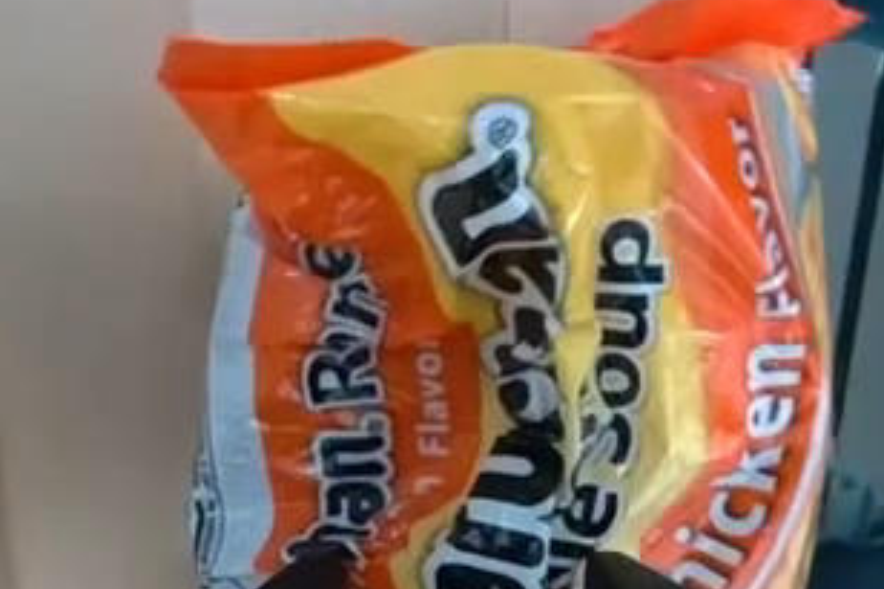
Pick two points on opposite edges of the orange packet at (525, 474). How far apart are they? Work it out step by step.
Real size ≈ 7.4 cm
Edges: (195, 499), (824, 453)
Apparent size = √((824 − 195)² + (499 − 453)²) = 631 px
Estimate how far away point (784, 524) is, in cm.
10.9
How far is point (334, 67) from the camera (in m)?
0.094
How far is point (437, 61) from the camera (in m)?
0.092
